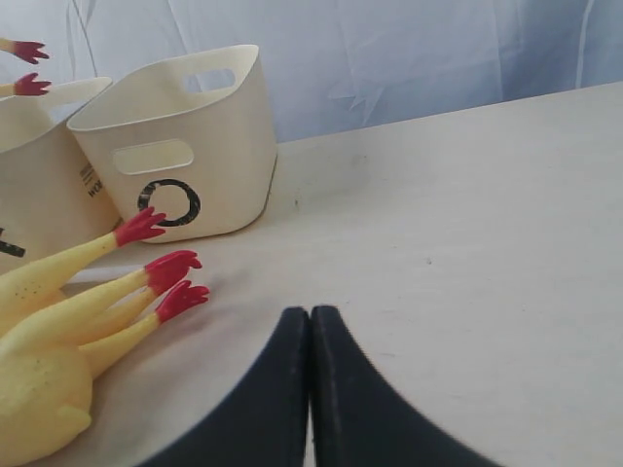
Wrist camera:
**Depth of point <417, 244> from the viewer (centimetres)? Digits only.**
42.8

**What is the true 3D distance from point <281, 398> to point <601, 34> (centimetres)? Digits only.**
79.1

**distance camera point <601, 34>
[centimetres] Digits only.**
68.6

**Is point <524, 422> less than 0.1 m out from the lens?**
No

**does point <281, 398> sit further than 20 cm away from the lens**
No

